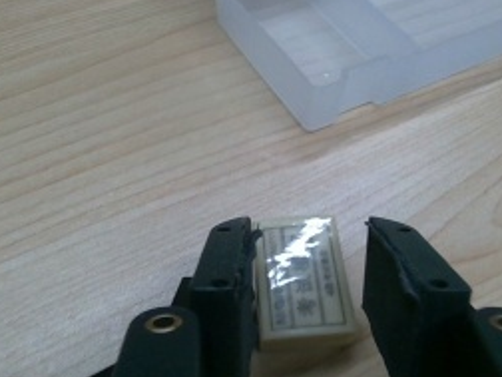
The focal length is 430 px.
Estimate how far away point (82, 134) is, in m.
0.142
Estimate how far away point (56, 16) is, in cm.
17.2
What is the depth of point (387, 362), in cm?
8.4
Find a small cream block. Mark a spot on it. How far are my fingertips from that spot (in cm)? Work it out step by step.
Where the fingertips would meet: at (303, 258), depth ≈ 11.4 cm
Small cream block: at (305, 314), depth ≈ 9.6 cm
Ahead = object depth - fingertip depth = 9.6 - 11.4 = -1.8 cm
Right of the fingertips ≈ -0.1 cm
Down from the fingertips ≈ 1.1 cm
Distance = √(ahead² + right² + down²) = √((-1.8)² + (-0.1)² + 1.1²) = 2.1 cm
